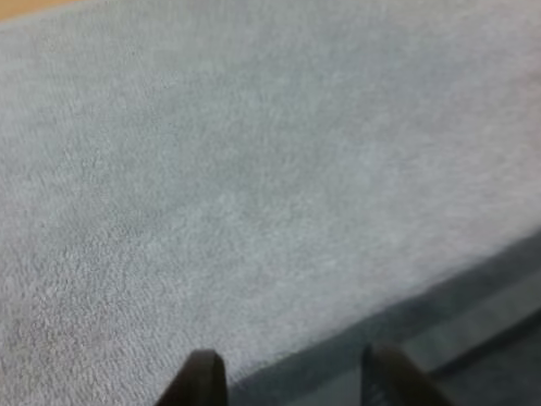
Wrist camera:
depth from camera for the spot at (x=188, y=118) 0.334m.
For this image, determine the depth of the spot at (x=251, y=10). 0.374m.
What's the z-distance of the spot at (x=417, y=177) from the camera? 0.336m.
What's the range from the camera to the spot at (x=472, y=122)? 0.357m.
